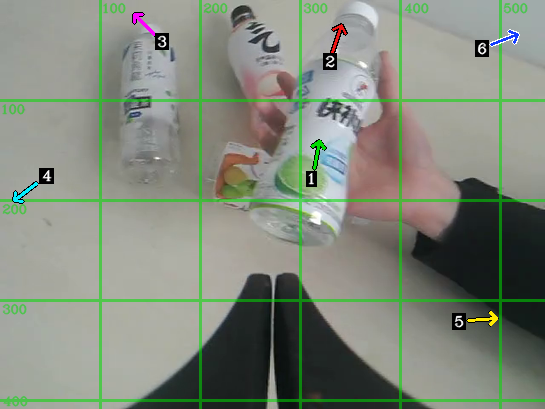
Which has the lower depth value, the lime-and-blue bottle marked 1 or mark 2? Between mark 2 and the lime-and-blue bottle marked 1, the nearer to the camera turns out to be the lime-and-blue bottle marked 1.
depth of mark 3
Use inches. Seen from the camera, mark 3 lies at a depth of 23.2 inches.
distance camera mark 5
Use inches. From the lens, mark 5 is about 17.5 inches away.
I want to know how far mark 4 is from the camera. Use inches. From the viewpoint of this photo, mark 4 is 18.1 inches away.
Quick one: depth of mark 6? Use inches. The range from the camera to mark 6 is 22.8 inches.
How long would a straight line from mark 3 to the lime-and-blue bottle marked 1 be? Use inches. distance from mark 3 to the lime-and-blue bottle marked 1 is roughly 17.6 inches
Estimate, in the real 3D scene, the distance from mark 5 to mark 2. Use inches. Taking depth into account, mark 5 and mark 2 are 13.5 inches apart.
